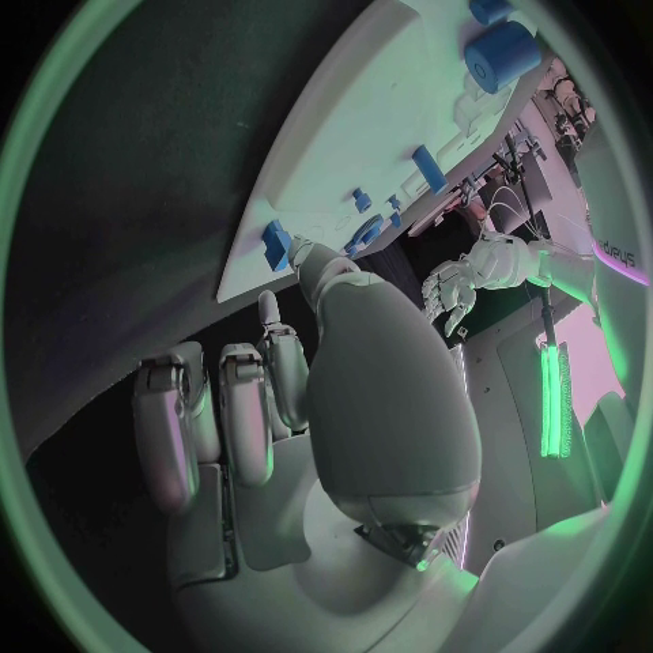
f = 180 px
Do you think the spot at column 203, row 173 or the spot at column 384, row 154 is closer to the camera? the spot at column 203, row 173
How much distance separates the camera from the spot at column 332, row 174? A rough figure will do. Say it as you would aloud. ten centimetres
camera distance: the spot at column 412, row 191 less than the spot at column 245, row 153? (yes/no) no
